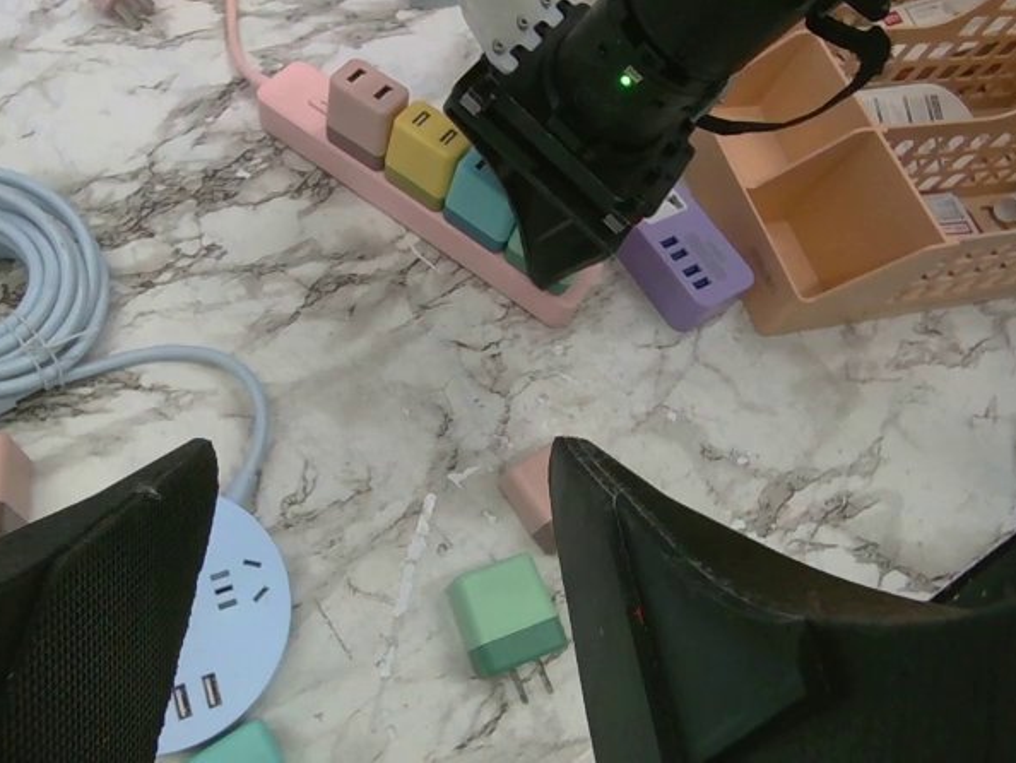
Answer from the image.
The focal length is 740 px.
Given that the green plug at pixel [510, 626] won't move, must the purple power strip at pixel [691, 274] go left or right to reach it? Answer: left
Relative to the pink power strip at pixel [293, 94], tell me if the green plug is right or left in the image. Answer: right
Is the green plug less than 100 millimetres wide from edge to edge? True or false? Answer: True.
